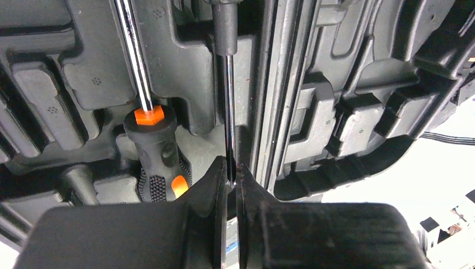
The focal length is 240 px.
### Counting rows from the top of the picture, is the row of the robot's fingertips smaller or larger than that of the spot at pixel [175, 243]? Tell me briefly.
The row number is smaller for the robot's fingertips.

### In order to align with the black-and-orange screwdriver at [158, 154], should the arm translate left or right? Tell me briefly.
The lateral correction needed for the black-and-orange screwdriver at [158, 154] is to the left.

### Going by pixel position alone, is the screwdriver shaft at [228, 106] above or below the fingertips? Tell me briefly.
The screwdriver shaft at [228, 106] appears above the fingertips in the photo.

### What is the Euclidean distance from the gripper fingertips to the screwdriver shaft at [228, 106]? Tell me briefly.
From the end effector fingertips to the screwdriver shaft at [228, 106] it is 45 mm.

